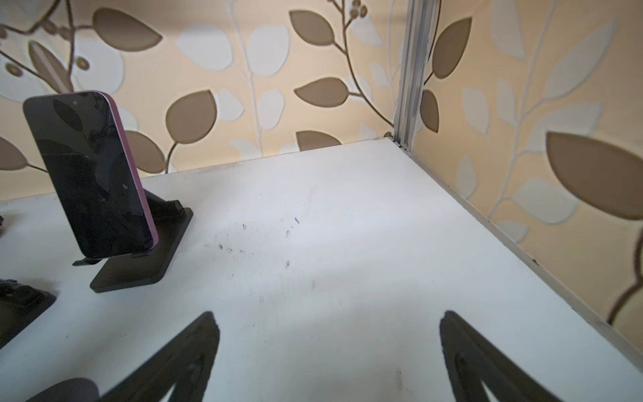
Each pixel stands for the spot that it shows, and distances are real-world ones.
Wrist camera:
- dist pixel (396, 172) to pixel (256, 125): 11 inches
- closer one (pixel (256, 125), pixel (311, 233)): pixel (311, 233)
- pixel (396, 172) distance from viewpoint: 15 inches
